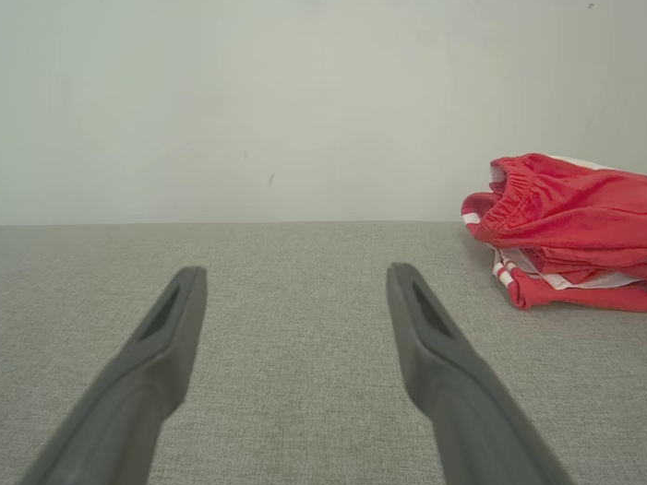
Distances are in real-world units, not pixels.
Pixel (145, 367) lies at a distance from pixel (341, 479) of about 15.7 cm.
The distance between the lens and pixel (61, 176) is 66.0 cm.
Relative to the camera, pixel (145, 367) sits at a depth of 7.8 cm.
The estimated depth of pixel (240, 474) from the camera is 20.4 cm.
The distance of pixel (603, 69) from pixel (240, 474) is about 61.4 cm.
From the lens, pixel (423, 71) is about 58.1 cm away.
